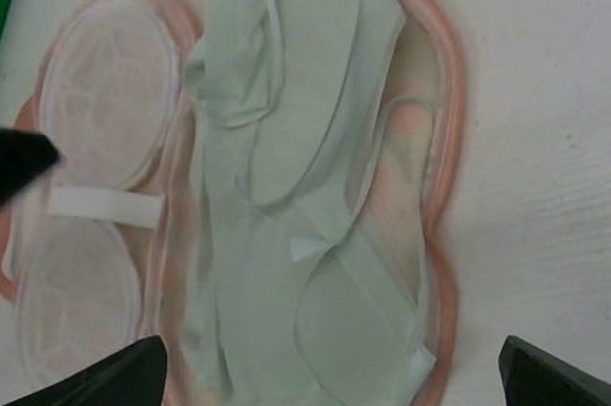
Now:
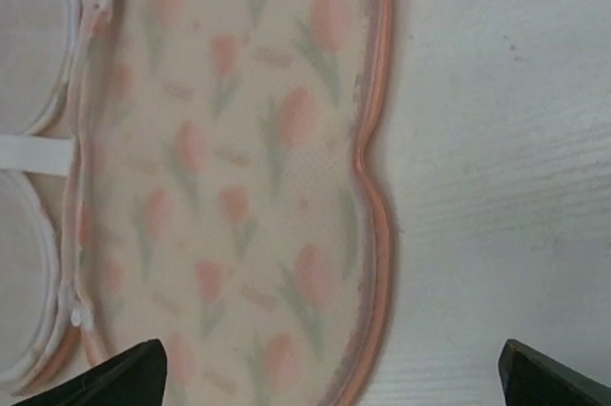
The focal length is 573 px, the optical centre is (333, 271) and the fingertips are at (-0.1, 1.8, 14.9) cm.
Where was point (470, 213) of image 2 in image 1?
[528, 281]
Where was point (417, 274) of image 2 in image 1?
[477, 334]
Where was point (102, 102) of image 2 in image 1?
[192, 166]
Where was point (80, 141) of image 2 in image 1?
[169, 198]
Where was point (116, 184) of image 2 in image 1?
[199, 239]
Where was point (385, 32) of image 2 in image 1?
[455, 118]
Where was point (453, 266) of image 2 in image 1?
[511, 327]
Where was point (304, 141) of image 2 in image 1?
[377, 211]
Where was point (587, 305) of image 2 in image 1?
out of view
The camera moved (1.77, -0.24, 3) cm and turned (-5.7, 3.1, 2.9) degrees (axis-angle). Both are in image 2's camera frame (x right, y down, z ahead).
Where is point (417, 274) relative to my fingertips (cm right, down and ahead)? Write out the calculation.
Match in image 1: (477, 334)
Lens distortion: small
Corrected for the turn = (477, 334) rotated by (5.7, -3.1, -2.9) degrees = (445, 270)
Disparity in x = 445 - 417 = 28 px
Pixels from centre = 445 - 333 = 112 px
Depth = (focal length * move right - pixels from centre * move ahead) / disparity = (573 * 1.77 - 112 * 3) / 28 = (1014.21 - 336) / 28 = 678.21 / 28 = 24.2 cm
Right of the camera = (x - centre x) * depth / focal length = (417 - 333) * 24.2 / 573 = 3.5 cm
Down from the camera = (y - centre y) * depth / focal length = (274 - 271) * 24.2 / 573 = 0.1 cm
Offset = (right, down, depth) - fingertips = (3.5, 0.1, 24.2) - (-0.1, 1.8, 14.9) = (3.6, -1.7, 9.3) cm
Between the fingers? no
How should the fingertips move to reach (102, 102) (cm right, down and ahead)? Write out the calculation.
Match in image 1: (192, 166)
Lens distortion: small
Corrected for the turn = (192, 166) rotated by (5.7, -3.1, -2.9) degrees = (148, 112)
Disparity in x = 148 - 102 = 46 px
Pixels from centre = 148 - 333 = -185 px
Depth = (focal length * move right - pixels from centre * move ahead) / disparity = (573 * 1.77 - (-185) * 3) / 46 = (1014.21 - (-555)) / 46 = 1569.21 / 46 = 34.1 cm
Right of the camera ~ -13.9 cm
Down from the camera ~ -10.2 cm
Offset = (right, down, depth) - fingertips = (-13.9, -10.2, 34.1) - (-0.1, 1.8, 14.9) = (-13.8, -12.0, 19.2) cm
Between the fingers? no
